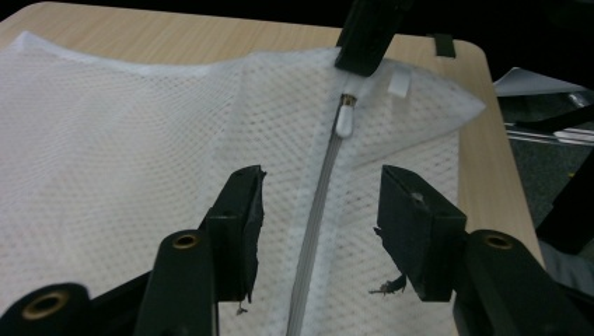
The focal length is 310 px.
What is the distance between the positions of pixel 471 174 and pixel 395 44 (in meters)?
0.190

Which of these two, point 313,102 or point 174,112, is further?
point 174,112

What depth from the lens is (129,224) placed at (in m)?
0.215

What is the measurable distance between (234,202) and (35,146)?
11.04 inches

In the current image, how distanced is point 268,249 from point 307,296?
0.039m

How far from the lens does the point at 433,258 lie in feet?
0.239

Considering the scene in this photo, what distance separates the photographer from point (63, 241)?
20.7 centimetres

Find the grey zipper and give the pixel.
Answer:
(318,203)

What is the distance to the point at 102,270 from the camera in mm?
195

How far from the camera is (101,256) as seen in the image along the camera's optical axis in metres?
0.201

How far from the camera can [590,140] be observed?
116.3cm

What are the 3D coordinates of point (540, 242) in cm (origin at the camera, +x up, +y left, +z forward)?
(-6.8, -22.1, 27.4)

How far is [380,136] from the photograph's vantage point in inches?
7.24

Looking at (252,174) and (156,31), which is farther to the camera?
(156,31)

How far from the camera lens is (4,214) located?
8.64 inches

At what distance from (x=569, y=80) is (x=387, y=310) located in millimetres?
1472

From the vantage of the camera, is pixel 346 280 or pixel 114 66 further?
pixel 114 66

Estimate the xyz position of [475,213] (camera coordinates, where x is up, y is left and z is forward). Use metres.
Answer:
(-0.033, -0.130, 0.220)
